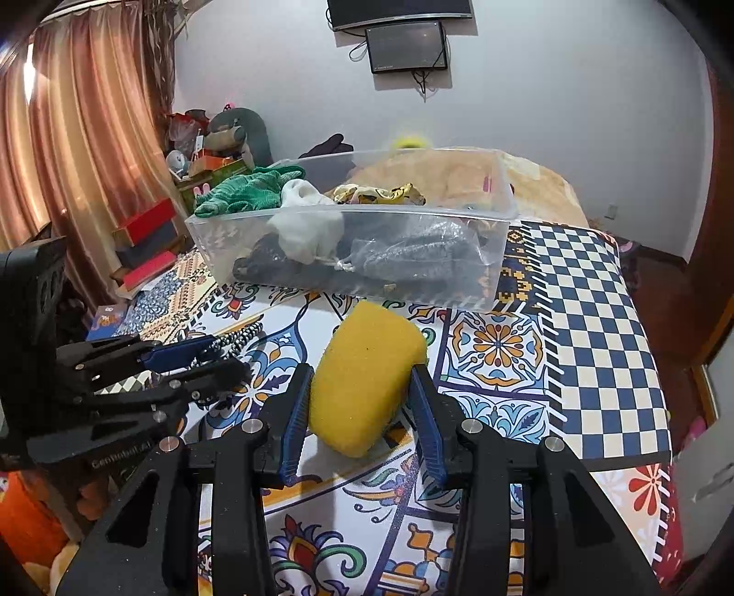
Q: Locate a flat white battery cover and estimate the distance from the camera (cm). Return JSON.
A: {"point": null, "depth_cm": null}
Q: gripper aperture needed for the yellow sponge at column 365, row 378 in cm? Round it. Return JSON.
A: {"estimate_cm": 4}
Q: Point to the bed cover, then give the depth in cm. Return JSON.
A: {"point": [597, 330], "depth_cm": 14}
